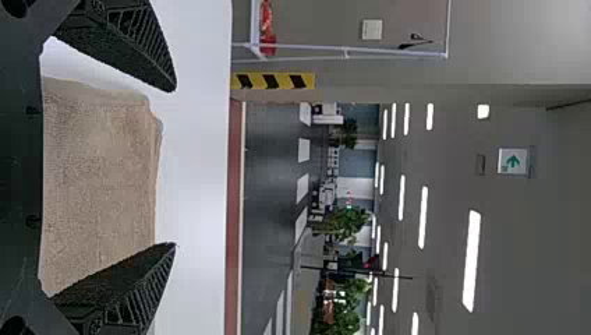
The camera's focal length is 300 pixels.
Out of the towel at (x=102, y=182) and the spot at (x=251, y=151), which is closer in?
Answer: the towel at (x=102, y=182)
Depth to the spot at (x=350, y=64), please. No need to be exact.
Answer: ~2.0 m
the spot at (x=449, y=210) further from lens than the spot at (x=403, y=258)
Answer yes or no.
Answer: no
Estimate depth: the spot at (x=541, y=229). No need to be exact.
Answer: ~2.5 m
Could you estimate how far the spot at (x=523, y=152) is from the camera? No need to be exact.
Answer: ~2.7 m
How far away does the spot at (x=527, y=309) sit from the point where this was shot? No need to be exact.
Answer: ~2.7 m
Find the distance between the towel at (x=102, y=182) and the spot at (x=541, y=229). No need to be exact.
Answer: ~3.2 m
